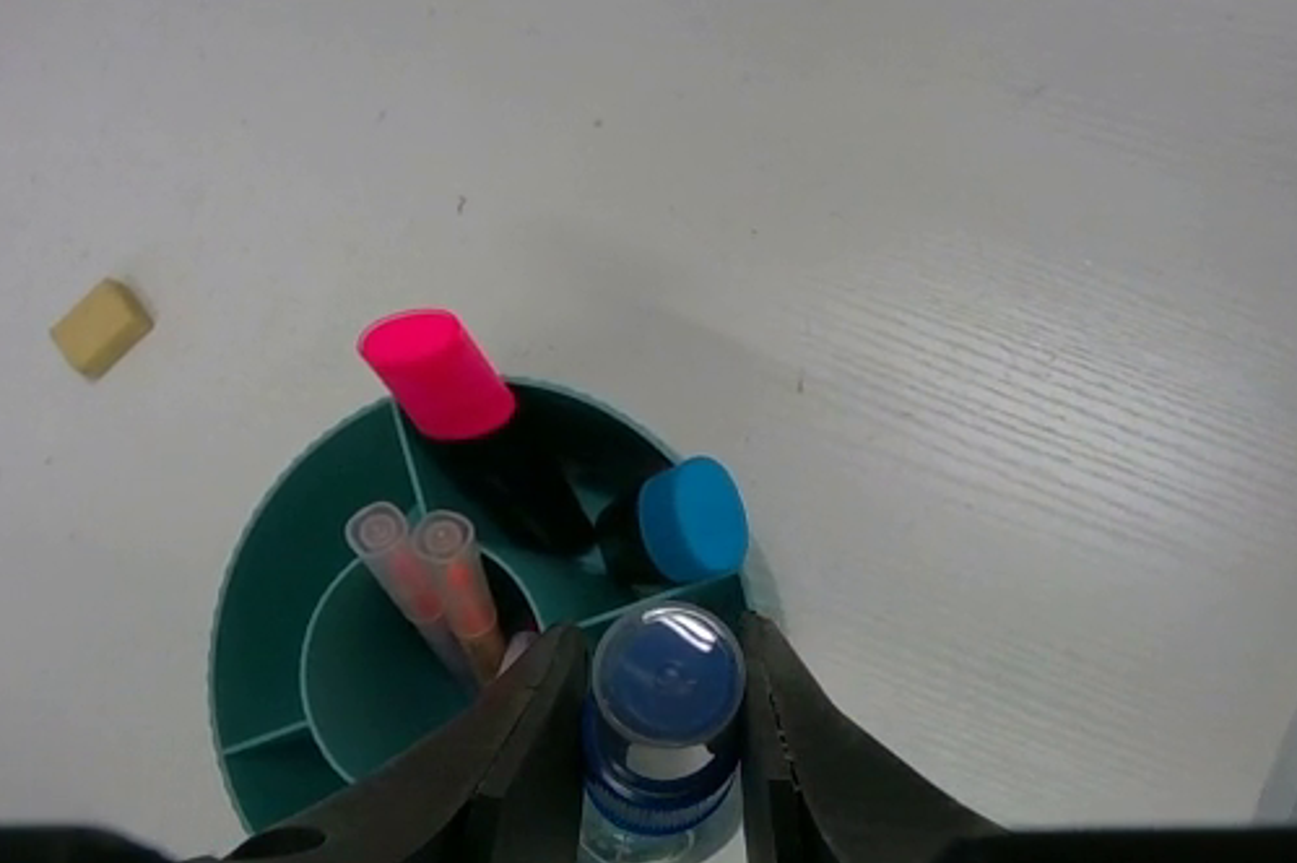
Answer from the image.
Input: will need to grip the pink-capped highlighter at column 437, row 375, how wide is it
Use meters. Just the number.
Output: 0.025
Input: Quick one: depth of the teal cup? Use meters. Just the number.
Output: 0.284
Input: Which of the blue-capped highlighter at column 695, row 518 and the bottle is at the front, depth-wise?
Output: bottle
